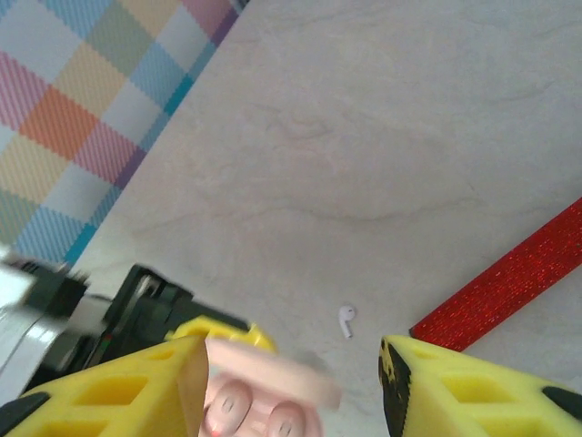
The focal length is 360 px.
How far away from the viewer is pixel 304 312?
1.298ft

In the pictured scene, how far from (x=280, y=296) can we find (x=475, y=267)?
0.207 metres

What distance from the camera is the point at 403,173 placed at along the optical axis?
16.03 inches

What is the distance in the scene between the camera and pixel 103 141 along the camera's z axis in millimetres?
632

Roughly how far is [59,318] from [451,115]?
1.376 feet

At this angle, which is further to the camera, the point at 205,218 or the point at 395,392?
the point at 205,218

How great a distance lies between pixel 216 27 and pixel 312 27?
0.817 ft

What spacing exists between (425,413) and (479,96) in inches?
16.80

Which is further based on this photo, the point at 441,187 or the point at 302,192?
the point at 302,192

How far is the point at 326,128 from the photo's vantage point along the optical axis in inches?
18.97

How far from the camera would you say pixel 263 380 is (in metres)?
0.129

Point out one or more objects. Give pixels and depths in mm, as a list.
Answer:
- red microphone [509, 282]: 287 mm
- worktop [364, 137]: 449 mm

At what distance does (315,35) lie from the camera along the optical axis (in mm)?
564

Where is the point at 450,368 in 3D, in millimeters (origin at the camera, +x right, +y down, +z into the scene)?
(32, 29, 70)

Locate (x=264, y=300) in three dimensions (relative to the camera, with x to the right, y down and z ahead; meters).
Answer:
(-0.027, 0.096, 0.423)

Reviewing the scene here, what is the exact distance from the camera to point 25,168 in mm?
556

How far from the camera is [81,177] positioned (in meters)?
0.625
